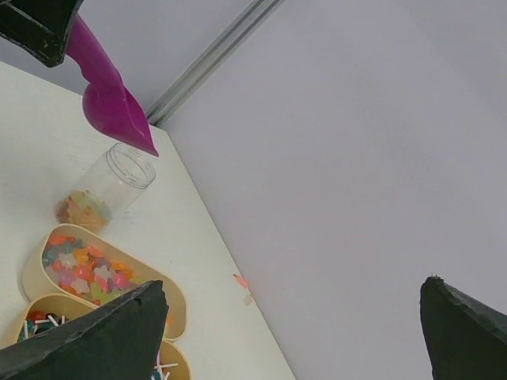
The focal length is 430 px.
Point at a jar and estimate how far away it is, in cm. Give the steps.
Position in the image: (119, 176)
Edges: (87, 171), (126, 207)
Size in the image = √((126 − 87)² + (207 − 171)²) = 53 px
Physical size ≈ 6.2 cm
Distance = focal length × physical size ÷ size in the image = 430 × 6.2 ÷ 53 = 50.3 cm
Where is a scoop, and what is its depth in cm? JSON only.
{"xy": [113, 111], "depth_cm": 38.4}
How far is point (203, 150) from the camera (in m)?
0.898
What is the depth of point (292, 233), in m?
0.784
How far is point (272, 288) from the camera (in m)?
0.792
